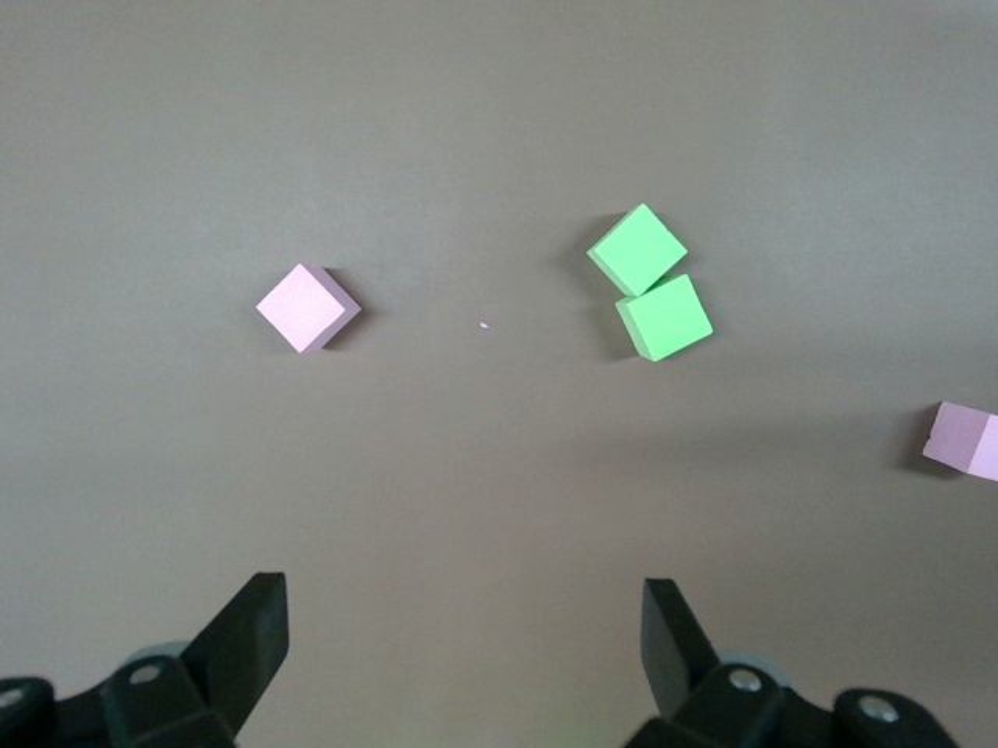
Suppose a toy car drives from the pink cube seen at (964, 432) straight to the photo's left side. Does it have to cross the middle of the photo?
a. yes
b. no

a

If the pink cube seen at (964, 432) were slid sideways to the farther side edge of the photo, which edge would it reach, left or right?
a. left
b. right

a

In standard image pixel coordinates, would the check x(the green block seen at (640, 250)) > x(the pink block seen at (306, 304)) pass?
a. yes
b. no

a

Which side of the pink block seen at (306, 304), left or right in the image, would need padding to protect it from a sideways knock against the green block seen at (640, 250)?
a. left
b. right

b

